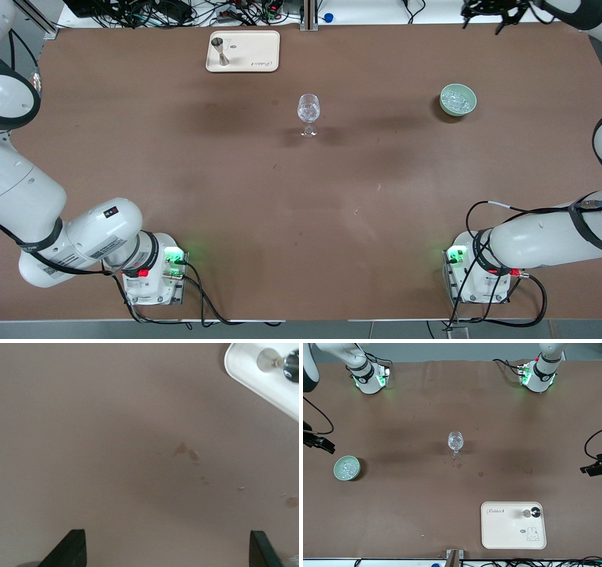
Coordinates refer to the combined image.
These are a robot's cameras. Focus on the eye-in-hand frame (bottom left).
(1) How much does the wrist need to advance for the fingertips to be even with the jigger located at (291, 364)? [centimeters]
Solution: 22.4 centimeters or so.
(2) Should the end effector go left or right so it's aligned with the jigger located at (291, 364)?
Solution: Right for the jigger located at (291, 364).
